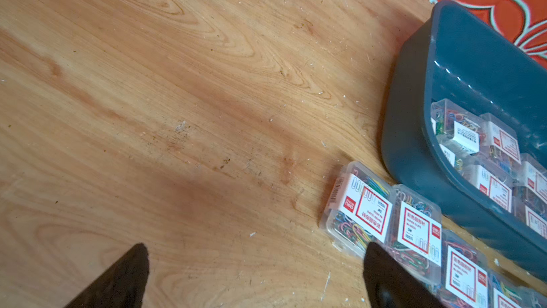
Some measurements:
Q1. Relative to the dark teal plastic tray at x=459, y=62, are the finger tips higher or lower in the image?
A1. lower

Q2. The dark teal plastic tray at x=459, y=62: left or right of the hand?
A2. right

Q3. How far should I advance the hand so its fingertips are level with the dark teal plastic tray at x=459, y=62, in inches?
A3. 10.7

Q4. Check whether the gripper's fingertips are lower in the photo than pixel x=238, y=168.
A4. yes

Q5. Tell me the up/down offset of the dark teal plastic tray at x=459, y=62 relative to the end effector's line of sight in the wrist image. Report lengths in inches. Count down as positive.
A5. -0.8

